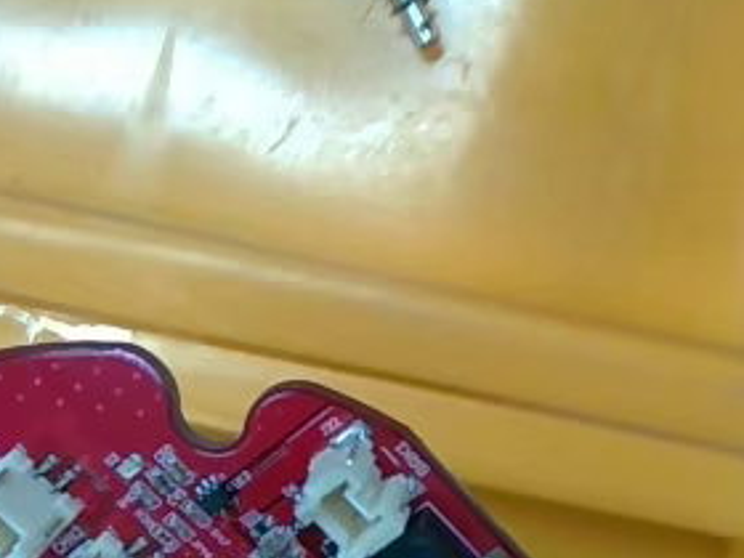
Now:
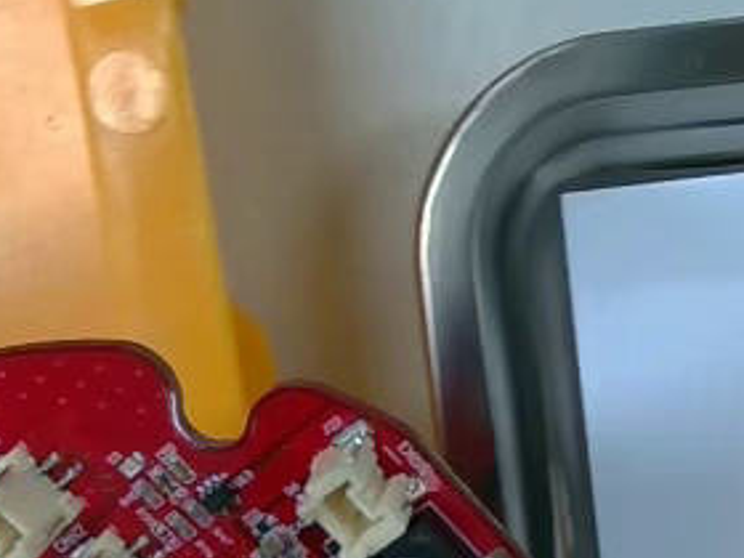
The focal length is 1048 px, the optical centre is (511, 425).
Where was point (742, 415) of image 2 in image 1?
out of view
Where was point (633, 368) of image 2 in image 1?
out of view
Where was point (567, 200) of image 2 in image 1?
out of view
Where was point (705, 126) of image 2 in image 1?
out of view
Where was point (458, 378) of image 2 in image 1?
out of view
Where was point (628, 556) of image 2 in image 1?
out of view
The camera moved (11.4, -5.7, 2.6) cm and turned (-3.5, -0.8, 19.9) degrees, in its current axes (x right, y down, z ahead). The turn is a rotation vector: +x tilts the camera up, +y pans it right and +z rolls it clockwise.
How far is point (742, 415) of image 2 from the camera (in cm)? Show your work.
Match in image 1: out of view, so can't triangulate
Estimated depth: about 22.5 cm
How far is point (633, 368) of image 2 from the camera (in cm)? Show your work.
Match in image 1: out of view, so can't triangulate
Estimated depth: about 22.3 cm
